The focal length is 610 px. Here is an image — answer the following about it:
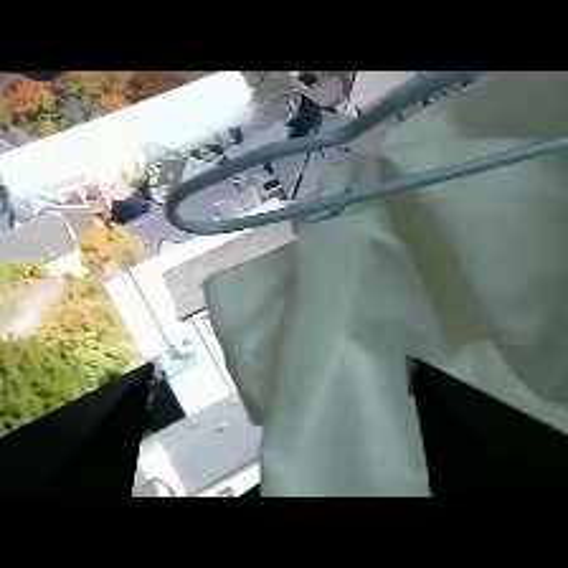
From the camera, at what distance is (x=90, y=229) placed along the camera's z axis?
400 millimetres

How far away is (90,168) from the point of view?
0.410 metres

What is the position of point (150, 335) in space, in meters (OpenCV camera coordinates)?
(-0.075, 0.028, 0.401)

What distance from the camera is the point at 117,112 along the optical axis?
16.67 inches

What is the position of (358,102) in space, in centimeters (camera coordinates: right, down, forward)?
(7.5, -15.2, 48.6)

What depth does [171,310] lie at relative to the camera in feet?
1.341

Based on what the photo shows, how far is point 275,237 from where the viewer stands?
0.442 metres

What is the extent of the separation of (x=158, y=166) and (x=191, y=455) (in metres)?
0.198

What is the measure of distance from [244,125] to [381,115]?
11.6 cm

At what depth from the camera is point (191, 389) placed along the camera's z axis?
1.320 ft

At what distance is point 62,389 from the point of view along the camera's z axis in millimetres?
378

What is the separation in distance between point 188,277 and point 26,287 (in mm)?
104

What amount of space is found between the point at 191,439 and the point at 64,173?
0.195 meters

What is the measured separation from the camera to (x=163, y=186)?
0.424 metres

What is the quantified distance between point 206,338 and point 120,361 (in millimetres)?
59

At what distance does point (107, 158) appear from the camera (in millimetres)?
415

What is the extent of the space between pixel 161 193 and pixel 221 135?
0.214 feet

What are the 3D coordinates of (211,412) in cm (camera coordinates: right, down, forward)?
(-3.5, 7.8, 40.1)
